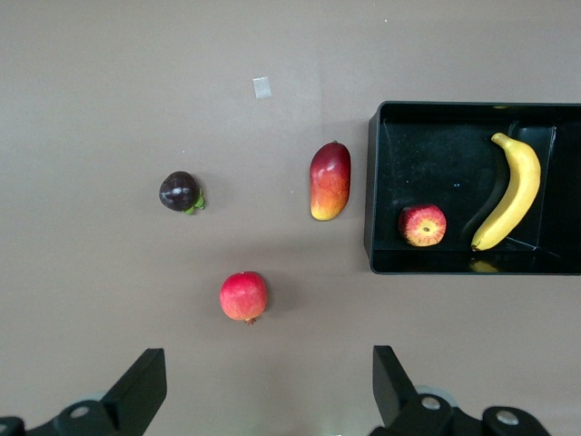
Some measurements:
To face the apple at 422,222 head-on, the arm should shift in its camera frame up.
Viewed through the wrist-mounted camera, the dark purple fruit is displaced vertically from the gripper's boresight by 3.0 inches up.
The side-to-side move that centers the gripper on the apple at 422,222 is 8.0 inches to the right.
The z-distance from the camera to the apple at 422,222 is 20.8 inches.
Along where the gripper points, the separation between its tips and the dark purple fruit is 14.8 inches.
